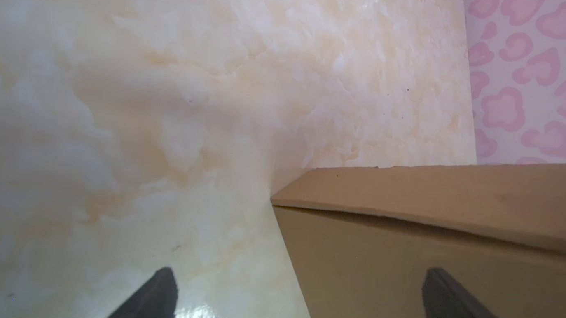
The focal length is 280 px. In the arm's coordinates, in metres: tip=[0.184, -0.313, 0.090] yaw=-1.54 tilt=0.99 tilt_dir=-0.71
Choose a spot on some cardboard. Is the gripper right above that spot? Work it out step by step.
Cardboard: at (362, 257)
Where the gripper would land: (191, 245)
Offset right in the image ≈ 0.058 m
Offset up in the image ≈ -0.005 m
Image right, in the arm's axes = (cos(yaw), sin(yaw)) = (cos(-1.54), sin(-1.54)) = (0.031, -1.000)
Image up, in the arm's axes = (-sin(yaw), cos(yaw)) = (1.000, 0.031)
Move = offset right × image right + offset up × image up = 0.058 × (0.031, -1.000) + (-0.005) × (1.000, 0.031) = (-0.003, -0.058) m
Goal = tip + move = (0.184, -0.313) + (-0.003, -0.058) = (0.181, -0.371) m
Length of the move = √((-0.003)² + (-0.058)²) = 0.058 m
Lined up (within 0.02 m)? 0.058 ≥ 0.02, so no
